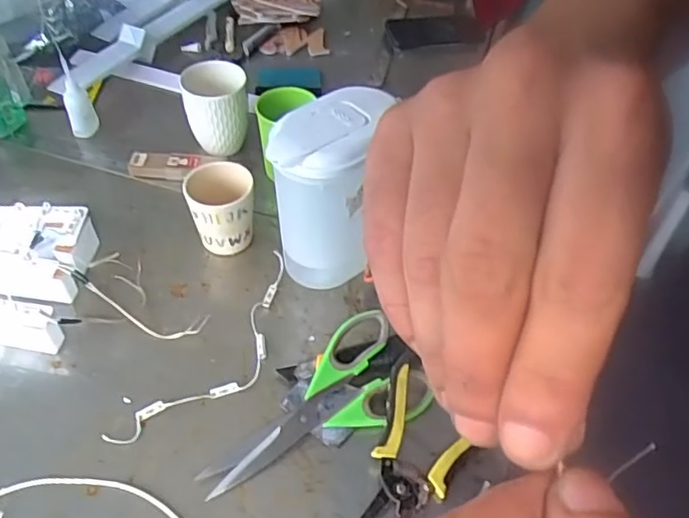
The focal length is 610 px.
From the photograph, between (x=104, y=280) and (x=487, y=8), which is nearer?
(x=104, y=280)

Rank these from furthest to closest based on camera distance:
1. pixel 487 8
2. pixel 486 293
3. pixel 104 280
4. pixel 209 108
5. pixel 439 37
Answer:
pixel 487 8 > pixel 439 37 > pixel 209 108 > pixel 104 280 > pixel 486 293

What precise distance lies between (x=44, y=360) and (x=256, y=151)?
380 mm

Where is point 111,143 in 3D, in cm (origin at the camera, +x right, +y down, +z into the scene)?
(-32.9, -16.3, 85.7)

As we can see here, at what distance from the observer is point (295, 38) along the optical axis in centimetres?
106.6

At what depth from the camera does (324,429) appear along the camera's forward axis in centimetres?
55.3

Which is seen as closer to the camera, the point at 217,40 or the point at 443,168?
the point at 443,168

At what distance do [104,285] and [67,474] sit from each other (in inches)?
8.34

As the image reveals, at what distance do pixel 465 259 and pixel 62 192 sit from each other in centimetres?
79.0

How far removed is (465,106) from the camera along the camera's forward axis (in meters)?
0.149

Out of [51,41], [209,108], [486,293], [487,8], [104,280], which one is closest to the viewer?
[486,293]

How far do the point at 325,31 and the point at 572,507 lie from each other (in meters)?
1.053

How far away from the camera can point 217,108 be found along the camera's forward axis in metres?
0.760

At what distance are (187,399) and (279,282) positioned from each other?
0.169m

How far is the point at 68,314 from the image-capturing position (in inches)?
25.89

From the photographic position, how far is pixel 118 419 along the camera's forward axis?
0.563 m

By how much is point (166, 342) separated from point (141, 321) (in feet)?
0.122

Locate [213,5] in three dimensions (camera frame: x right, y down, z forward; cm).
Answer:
(-24.9, -48.1, 115.5)

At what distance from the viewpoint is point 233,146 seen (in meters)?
0.823

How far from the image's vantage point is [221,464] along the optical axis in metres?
0.536

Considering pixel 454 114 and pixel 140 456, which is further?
pixel 140 456

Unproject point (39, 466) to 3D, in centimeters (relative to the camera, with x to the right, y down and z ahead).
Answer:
(-26.8, 18.2, 53.5)

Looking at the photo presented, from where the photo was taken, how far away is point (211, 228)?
670 millimetres
